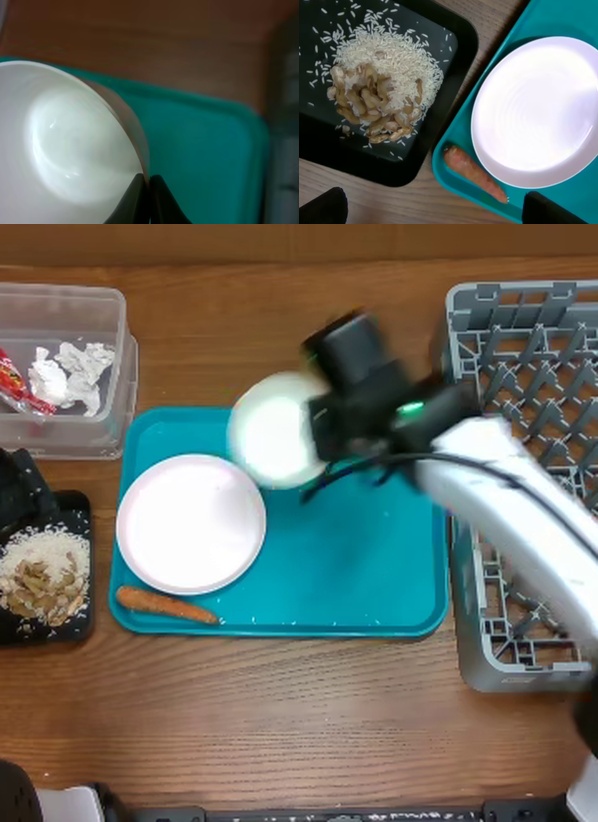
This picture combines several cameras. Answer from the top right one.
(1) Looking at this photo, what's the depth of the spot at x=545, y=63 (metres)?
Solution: 0.277 m from the camera.
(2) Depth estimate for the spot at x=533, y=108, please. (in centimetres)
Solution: Around 29.1 cm.
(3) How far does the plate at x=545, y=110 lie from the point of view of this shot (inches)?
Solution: The depth is 11.6 in.
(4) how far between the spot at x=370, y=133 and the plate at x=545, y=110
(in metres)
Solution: Estimated: 0.211 m.
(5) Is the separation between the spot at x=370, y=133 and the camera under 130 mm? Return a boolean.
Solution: False
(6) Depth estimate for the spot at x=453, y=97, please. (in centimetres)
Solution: About 24.1 cm from the camera.
